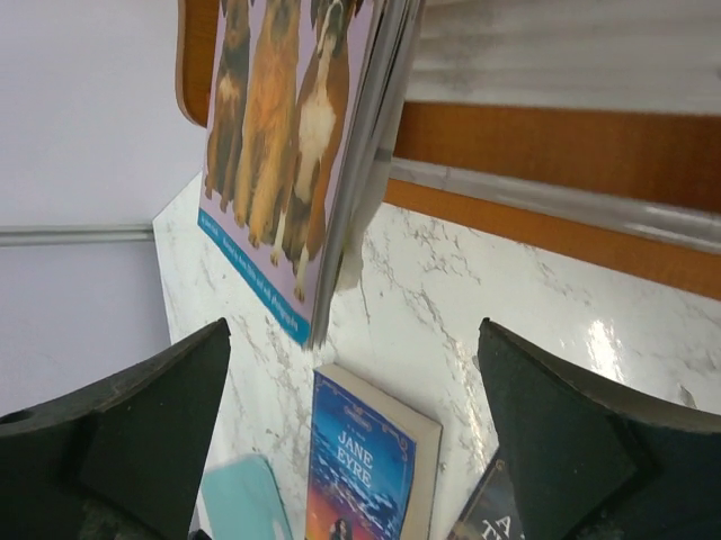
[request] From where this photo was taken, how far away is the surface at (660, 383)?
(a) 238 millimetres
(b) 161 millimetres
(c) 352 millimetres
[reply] a
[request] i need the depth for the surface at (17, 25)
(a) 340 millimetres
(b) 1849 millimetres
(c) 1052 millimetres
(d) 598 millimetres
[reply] a
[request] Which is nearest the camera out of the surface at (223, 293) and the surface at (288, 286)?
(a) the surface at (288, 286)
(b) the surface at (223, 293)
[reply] a
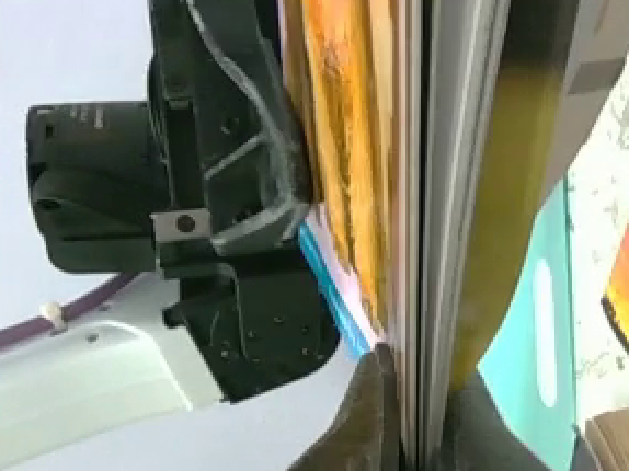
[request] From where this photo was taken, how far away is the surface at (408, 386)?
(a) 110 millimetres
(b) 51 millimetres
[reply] a
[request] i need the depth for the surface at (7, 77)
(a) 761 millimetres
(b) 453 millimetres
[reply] a
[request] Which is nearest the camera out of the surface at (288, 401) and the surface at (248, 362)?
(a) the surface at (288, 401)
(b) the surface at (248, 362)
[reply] b
